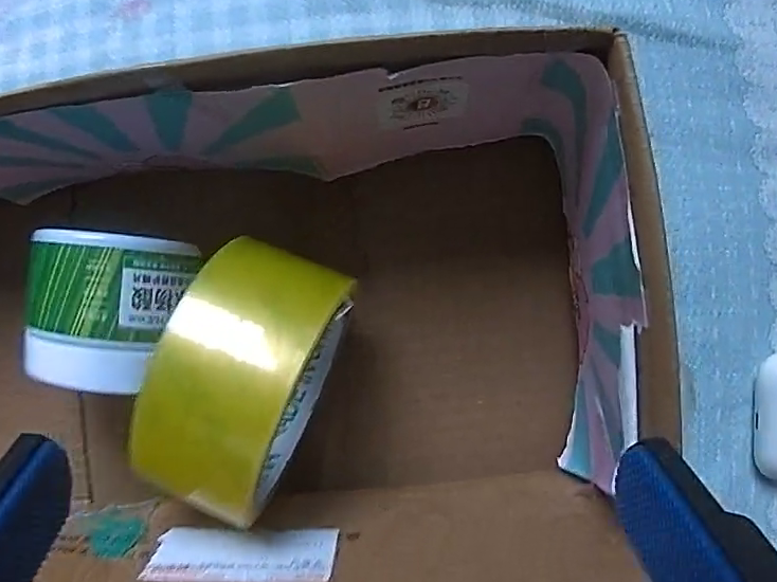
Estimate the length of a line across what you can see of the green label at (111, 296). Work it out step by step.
Actual size ≈ 3.2 cm
Endpoints: (108, 341), (116, 249)
Size in pixels = √((116 − 108)² + (341 − 249)²) = 92 px
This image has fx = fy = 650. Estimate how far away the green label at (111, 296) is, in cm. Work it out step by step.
Distance = focal length × actual size ÷ size in pixels = 650 × 3.2 ÷ 92 = 22.6 cm
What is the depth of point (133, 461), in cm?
19.2
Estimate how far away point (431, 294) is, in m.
0.252
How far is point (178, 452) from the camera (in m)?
0.183
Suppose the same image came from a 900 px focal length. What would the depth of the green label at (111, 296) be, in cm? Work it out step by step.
Distance = focal length × actual size ÷ size in pixels = 900 × 3.2 ÷ 92 = 31.3 cm
